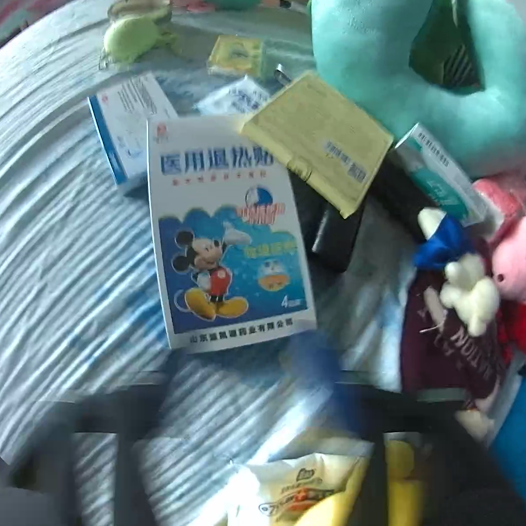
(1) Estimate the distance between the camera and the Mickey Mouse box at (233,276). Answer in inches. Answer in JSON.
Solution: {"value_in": 6.9}
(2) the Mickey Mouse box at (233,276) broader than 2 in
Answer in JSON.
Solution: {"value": true}
